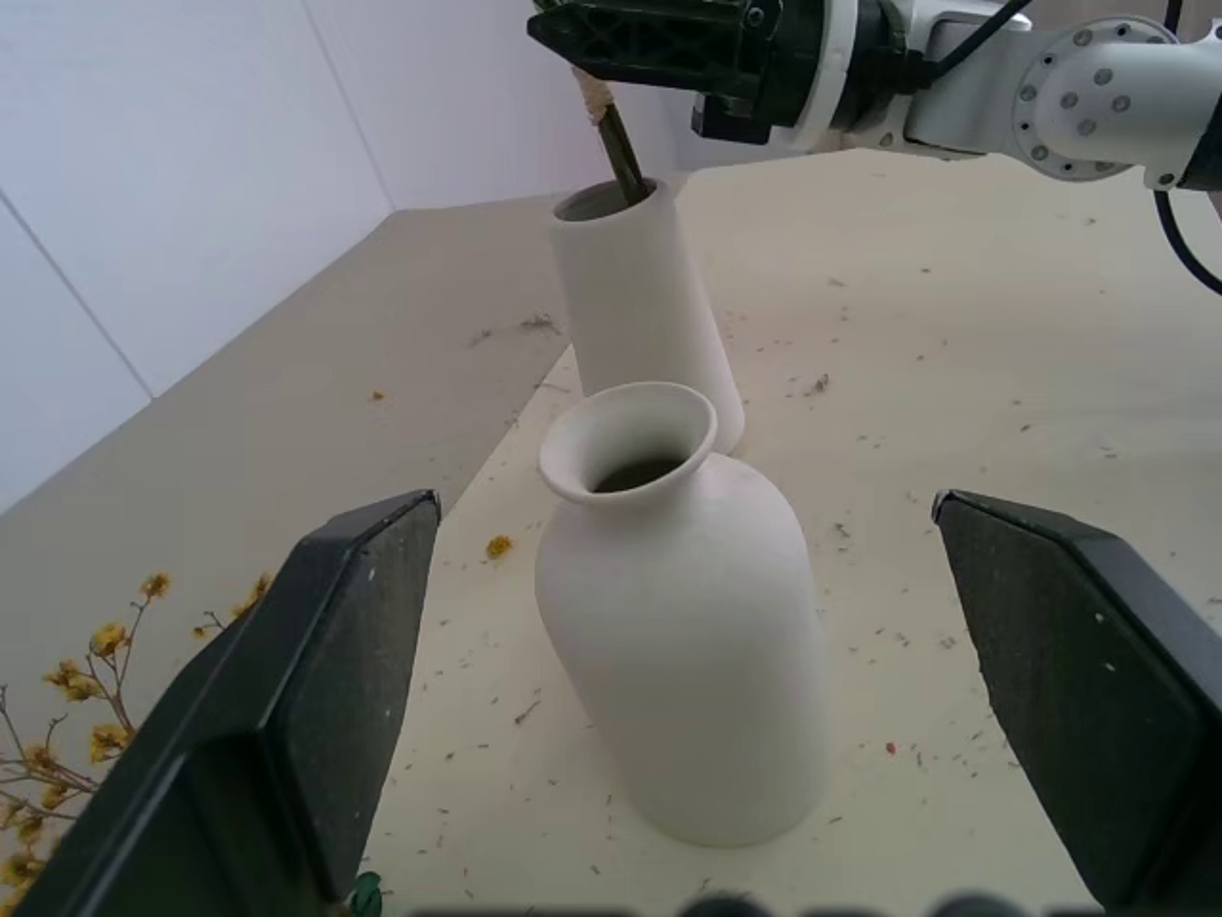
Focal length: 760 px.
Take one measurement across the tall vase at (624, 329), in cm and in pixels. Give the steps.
Real span ≈ 6.7 cm
Opposite edges: (574, 345), (707, 304)
Span in pixels = √((707 - 574)² + (345 - 304)²) = 139 px
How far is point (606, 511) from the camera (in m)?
0.180
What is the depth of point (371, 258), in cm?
82.7
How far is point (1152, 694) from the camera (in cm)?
6.3
